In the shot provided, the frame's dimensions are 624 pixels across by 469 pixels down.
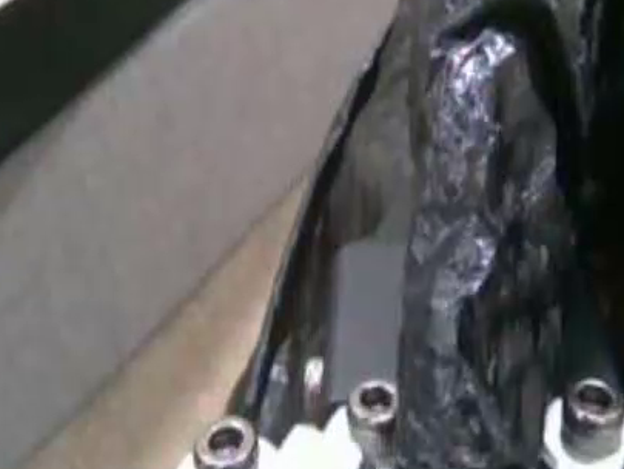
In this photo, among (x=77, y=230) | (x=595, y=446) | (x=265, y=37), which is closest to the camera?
(x=595, y=446)

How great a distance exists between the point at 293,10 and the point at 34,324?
27.2 centimetres

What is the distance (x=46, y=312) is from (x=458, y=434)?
0.462 m

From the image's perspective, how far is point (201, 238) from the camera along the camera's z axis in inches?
23.78

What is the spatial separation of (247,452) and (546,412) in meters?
0.038

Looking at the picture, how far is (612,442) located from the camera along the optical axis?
9.1cm

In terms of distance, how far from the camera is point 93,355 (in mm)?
553

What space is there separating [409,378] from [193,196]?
0.500 m

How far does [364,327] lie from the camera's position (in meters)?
0.107

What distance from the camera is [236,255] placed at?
0.641m

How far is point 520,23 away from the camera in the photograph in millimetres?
104

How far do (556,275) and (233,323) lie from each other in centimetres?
51.1

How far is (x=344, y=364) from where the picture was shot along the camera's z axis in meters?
0.104

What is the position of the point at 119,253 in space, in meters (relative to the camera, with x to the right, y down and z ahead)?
(-0.133, 0.010, 0.540)

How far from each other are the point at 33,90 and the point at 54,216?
0.072 m

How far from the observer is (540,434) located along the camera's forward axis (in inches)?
3.72

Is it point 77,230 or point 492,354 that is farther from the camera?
point 77,230

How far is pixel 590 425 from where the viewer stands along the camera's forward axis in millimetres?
90

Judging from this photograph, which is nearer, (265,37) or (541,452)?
(541,452)

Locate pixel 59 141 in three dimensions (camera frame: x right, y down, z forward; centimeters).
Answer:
(-15.3, -4.3, 47.5)

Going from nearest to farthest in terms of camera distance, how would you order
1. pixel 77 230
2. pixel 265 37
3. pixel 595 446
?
pixel 595 446, pixel 77 230, pixel 265 37

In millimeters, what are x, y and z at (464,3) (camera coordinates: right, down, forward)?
(22, -24, 105)

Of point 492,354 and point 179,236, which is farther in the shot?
point 179,236
